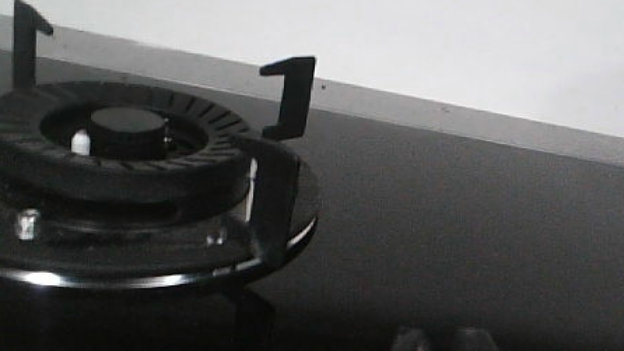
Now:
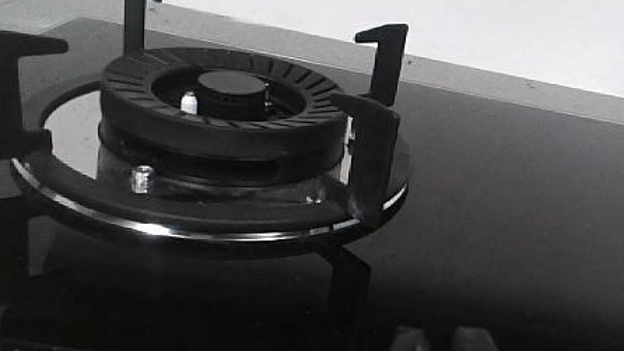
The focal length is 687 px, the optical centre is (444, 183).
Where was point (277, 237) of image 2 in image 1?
[175, 281]
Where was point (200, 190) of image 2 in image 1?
[92, 234]
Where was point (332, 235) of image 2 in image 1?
[233, 277]
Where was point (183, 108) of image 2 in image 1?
[74, 148]
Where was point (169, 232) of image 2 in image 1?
[57, 282]
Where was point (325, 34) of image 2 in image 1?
[235, 57]
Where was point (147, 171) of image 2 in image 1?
[33, 215]
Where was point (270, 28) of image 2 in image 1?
[177, 54]
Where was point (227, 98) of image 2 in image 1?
[122, 136]
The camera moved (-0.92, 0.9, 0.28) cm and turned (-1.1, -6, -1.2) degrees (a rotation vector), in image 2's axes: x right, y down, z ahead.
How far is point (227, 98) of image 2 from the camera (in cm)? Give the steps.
Same point in image 1: (122, 136)
Lens distortion: small
With the camera's turn undone = (122, 136) rotated by (1.1, 6, 1.2) degrees = (207, 119)
Parallax in y = 119 - 98 = 21 px
Pixels from centre = 119 - 183 = -64 px
Depth = (focal length × move down - pixels from centre × move ahead) / parallax = (687 × 0.9 - (-64) × 0.28) / 21 = (618.3 - (-17.92)) / 21 = 636.22 / 21 = 30.3 cm
